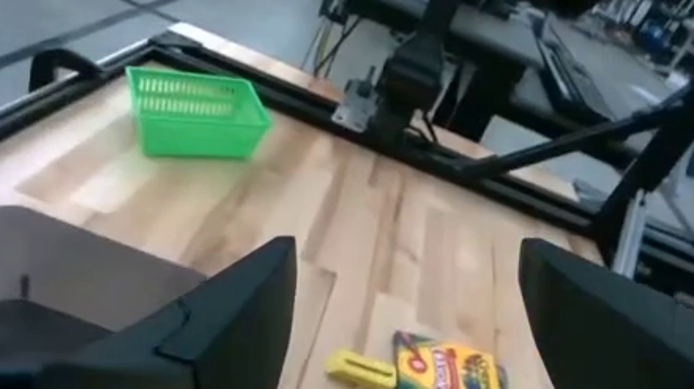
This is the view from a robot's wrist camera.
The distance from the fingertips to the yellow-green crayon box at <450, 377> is 37.6 cm.
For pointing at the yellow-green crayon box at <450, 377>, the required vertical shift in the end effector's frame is down.
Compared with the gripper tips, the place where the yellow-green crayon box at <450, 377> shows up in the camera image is lower.
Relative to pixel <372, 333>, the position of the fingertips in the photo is higher.
